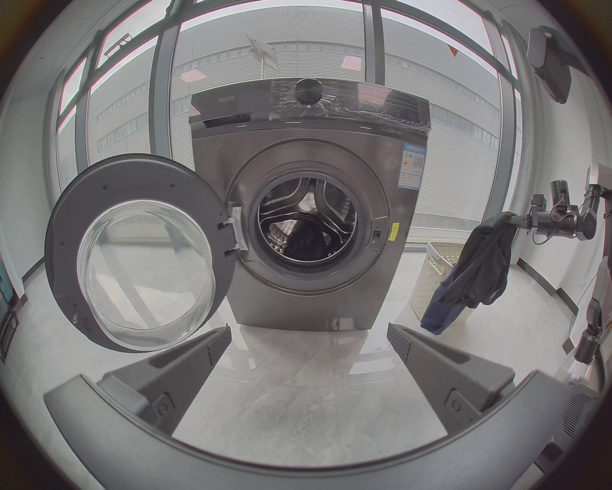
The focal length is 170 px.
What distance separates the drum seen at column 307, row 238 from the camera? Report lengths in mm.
636 millimetres.
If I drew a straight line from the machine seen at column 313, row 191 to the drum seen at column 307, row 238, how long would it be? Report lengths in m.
0.196 metres.
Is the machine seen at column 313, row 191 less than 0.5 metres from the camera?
No.
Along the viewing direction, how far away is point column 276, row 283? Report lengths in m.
0.530 metres.
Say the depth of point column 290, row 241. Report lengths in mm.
657 millimetres.
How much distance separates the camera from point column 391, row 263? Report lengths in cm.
47.5 centimetres.
